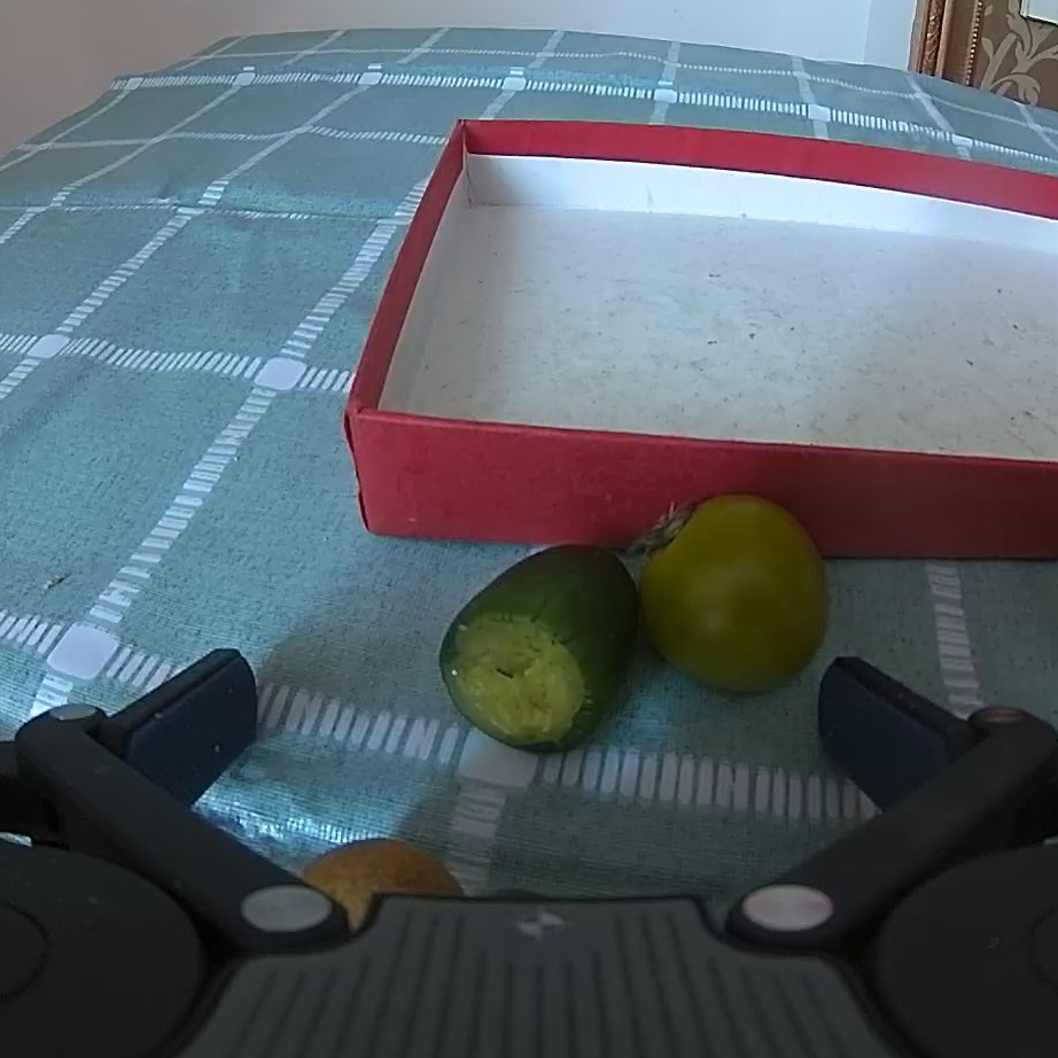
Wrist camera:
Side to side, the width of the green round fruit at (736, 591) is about 3 cm.
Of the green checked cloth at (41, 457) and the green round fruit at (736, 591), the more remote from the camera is the green checked cloth.
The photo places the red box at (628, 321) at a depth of 25 cm.
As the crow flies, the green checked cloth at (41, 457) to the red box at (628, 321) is 17 cm.
